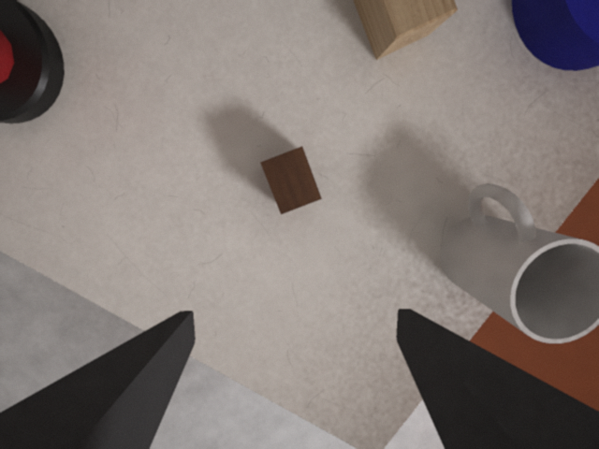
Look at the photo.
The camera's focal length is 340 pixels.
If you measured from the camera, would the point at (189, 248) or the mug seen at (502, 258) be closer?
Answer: the mug seen at (502, 258)
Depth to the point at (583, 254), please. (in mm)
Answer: 225 millimeters
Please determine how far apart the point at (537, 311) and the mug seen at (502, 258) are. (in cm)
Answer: 6.5 centimeters
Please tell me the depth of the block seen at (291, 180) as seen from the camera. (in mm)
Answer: 236 millimeters
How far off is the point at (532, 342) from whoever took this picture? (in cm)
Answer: 58.0 centimeters
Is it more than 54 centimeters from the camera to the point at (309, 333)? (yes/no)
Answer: no
